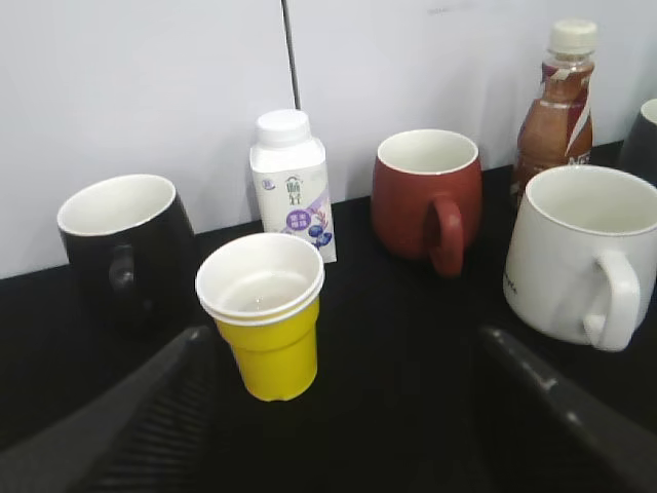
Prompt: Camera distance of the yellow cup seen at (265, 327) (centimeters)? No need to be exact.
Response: about 26 centimeters

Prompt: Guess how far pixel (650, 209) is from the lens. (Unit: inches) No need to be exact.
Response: about 12 inches

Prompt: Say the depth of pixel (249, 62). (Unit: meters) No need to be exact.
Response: about 0.39 meters

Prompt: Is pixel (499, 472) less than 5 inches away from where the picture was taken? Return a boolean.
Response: true

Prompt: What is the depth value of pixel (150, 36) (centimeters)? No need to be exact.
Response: about 36 centimeters

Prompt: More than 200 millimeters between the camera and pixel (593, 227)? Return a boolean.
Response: true

